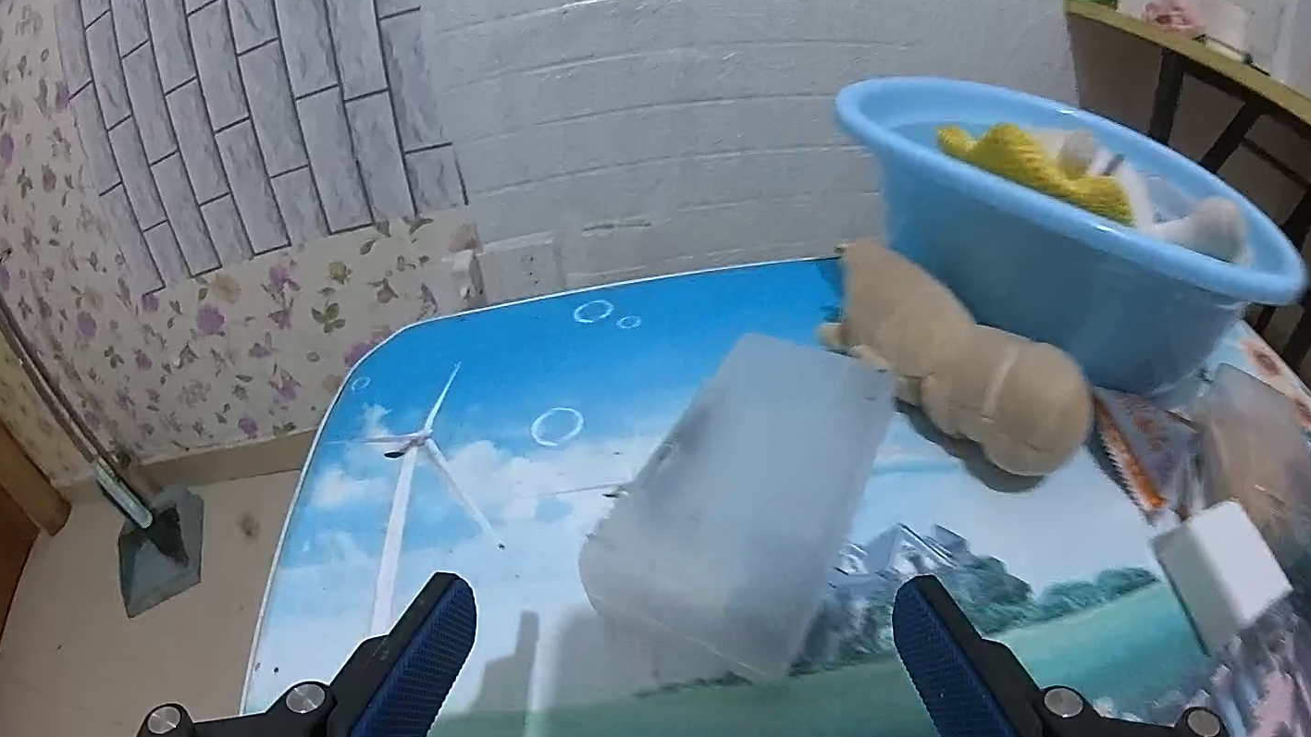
Any idea how wide the translucent plastic box is (metres)? Leave out the unit.
=> 0.059
How distant is the tan plush toy at (x=966, y=369) from the orange printed packet at (x=1151, y=443) (metres)? Leave out the unit.
=> 0.086
How far is the blue plastic basin at (x=1077, y=286) located from the picture-printed table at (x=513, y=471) (metres)? Leave out the unit.
=> 0.215
